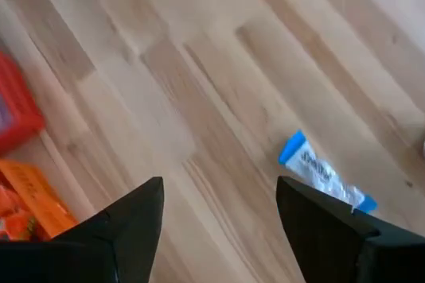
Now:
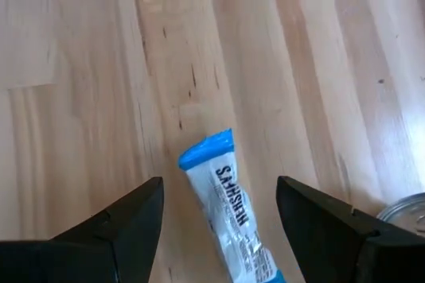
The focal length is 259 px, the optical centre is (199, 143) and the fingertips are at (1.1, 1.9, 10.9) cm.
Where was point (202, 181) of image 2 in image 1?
[296, 166]
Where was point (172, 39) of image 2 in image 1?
[241, 93]
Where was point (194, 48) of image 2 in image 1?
[256, 92]
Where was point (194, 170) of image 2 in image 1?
[289, 162]
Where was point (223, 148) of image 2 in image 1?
[299, 142]
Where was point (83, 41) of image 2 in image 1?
[199, 122]
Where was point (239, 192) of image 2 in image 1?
[320, 163]
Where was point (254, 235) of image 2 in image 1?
[339, 182]
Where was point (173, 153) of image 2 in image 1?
[273, 157]
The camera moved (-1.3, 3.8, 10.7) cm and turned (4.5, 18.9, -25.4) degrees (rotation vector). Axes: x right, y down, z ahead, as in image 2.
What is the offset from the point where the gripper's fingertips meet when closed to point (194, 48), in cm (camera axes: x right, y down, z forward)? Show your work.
In image 1: (256, 92)
Lens distortion: small
Without the rotation = (256, 92) rotated by (-4.5, -18.9, 25.4) degrees = (183, 123)
Disparity in y = 123 - 48 = 75 px
Pixels from centre = 123 - 143 = -20 px
Depth = (focal length * move down - pixels from centre * move ahead) / disparity = (259 * 3.8 - (-20) * 10.7) / 75 = (984.2 - (-214)) / 75 = 1198.2 / 75 = 16.0 cm
Right of the camera = (x - centre x) * depth / focal length = (194 - 199) * 16.0 / 259 = -0.3 cm
Down from the camera = (y - centre y) * depth / focal length = (48 - 143) * 16.0 / 259 = -5.9 cm
From the fingertips = (right, down, depth) - fingertips = (-0.3, -5.9, 16.0) - (1.1, 1.9, 10.9) = (-1.4, -7.8, 5.1) cm
Is that point where the fingertips would close? no
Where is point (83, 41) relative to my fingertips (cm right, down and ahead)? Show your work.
In image 1: (199, 122)
Lens distortion: small
Without the rotation = (199, 122) rotated by (-4.5, -18.9, 25.4) degrees = (119, 124)
Disparity in y = 124 - 41 = 83 px
Pixels from centre = 124 - 143 = -19 px
Depth = (focal length * move down - pixels from centre * move ahead) / disparity = (259 * 3.8 - (-19) * 10.7) / 83 = (984.2 - (-203.3)) / 83 = 1187.5 / 83 = 14.3 cm
Right of the camera = (x - centre x) * depth / focal length = (83 - 199) * 14.3 / 259 = -6.4 cm
Down from the camera = (y - centre y) * depth / focal length = (41 - 143) * 14.3 / 259 = -5.6 cm
From the fingertips = (right, down, depth) - fingertips = (-6.4, -5.6, 14.3) - (1.1, 1.9, 10.9) = (-7.5, -7.5, 3.4) cm
Is that point where the fingertips would close? no
